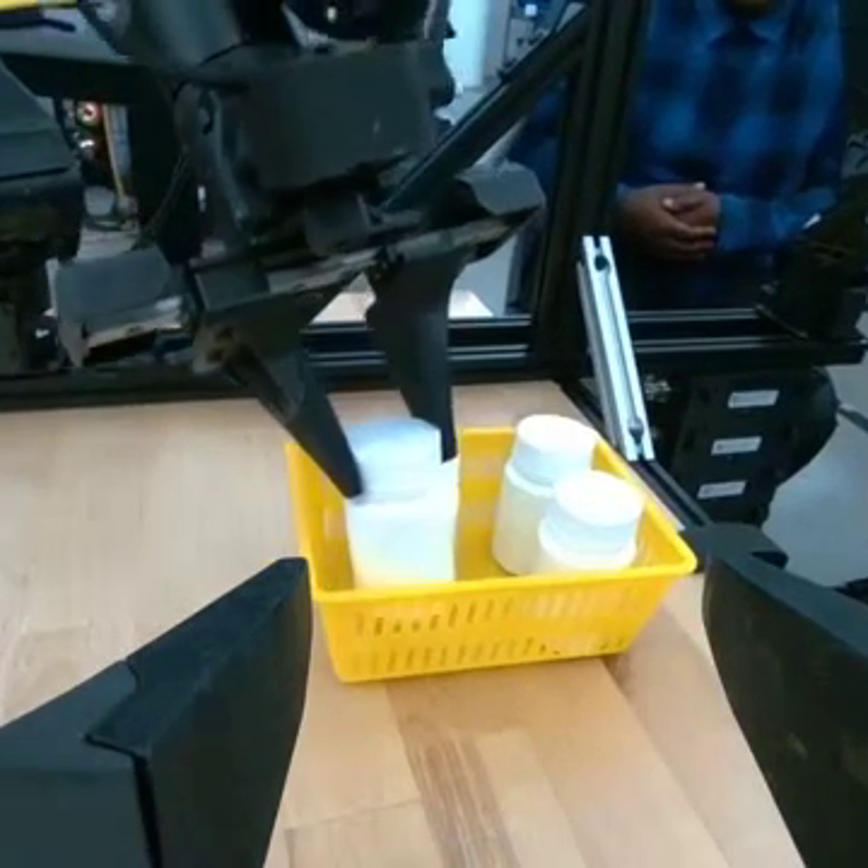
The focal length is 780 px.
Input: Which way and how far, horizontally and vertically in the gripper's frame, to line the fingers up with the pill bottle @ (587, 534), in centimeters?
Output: 5.1 centimeters to the right / 8.4 centimeters down
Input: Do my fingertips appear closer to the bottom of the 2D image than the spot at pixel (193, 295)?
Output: Yes
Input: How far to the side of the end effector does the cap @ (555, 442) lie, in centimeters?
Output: 4.5 centimeters to the right
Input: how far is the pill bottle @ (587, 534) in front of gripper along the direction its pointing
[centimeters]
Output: 18.1 centimeters
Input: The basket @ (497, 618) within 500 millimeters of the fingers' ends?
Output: Yes
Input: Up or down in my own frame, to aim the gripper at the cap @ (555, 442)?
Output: Down
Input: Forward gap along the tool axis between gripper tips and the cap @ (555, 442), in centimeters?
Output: 23.5 centimeters
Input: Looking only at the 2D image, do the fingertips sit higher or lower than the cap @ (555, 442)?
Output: Lower
